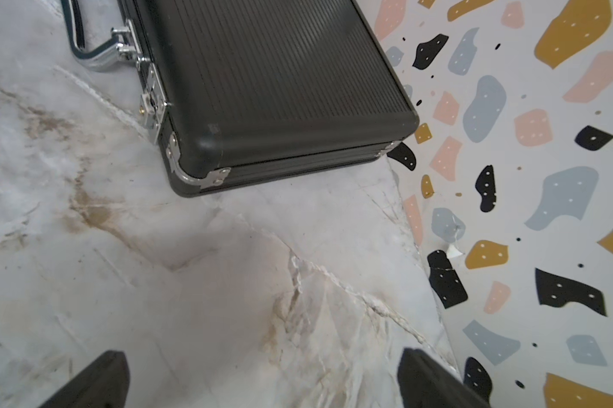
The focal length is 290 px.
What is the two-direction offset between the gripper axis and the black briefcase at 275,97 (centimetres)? right 0.5, up 6.2
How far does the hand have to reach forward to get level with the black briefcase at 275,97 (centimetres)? 11.7
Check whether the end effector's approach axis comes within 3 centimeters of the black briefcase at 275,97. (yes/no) no
